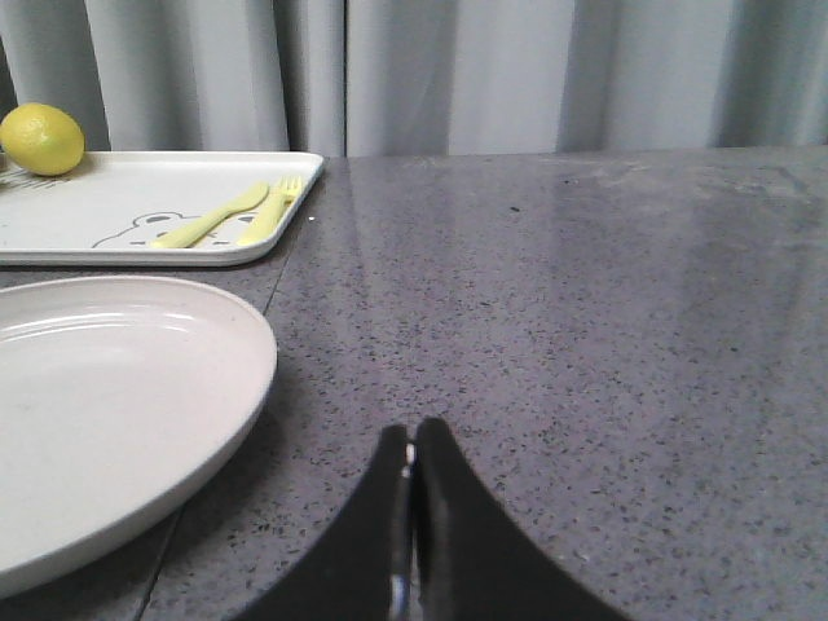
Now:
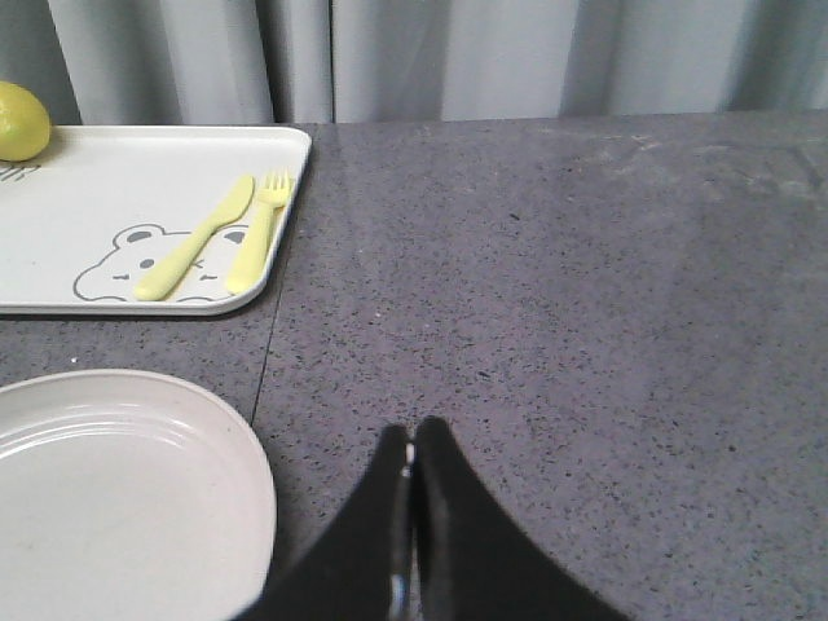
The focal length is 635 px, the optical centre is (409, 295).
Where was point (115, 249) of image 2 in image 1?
[134, 226]
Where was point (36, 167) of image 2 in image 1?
[66, 180]
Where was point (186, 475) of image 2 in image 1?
[188, 363]
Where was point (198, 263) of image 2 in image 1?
[212, 234]
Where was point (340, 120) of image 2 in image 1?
[351, 155]
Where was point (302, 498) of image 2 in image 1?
[302, 383]
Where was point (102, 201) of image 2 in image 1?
[125, 198]
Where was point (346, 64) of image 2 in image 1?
[358, 101]
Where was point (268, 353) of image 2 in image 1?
[274, 291]
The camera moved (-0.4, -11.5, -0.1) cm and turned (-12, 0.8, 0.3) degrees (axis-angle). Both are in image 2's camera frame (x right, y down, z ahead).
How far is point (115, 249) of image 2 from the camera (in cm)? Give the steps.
Match in image 1: (134, 226)
Lens distortion: small
Corrected for the turn = (134, 226) rotated by (12, -0.8, -0.3) degrees = (110, 87)
Shift in y = 87 - 249 = -162 px
Pixels from centre = 87 - 295 = -208 px
Depth = (focal length * move down - pixels from centre * move ahead) / shift = (635 * (-11.5) - (-208) * (-0.1)) / (-162) = (-7302.5 - 20.8) / (-162) = -7323.3 / (-162) = 45.2 cm
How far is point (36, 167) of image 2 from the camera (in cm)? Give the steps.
Match in image 1: (66, 180)
Lens distortion: small
Corrected for the turn = (66, 180) rotated by (12, -0.8, -0.3) degrees = (31, 35)
Shift in y = 35 - 167 = -132 px
Pixels from centre = 35 - 295 = -260 px
Depth = (focal length * move down - pixels from centre * move ahead) / shift = (635 * (-11.5) - (-260) * (-0.1)) / (-132) = (-7302.5 - 26) / (-132) = -7328.5 / (-132) = 55.5 cm
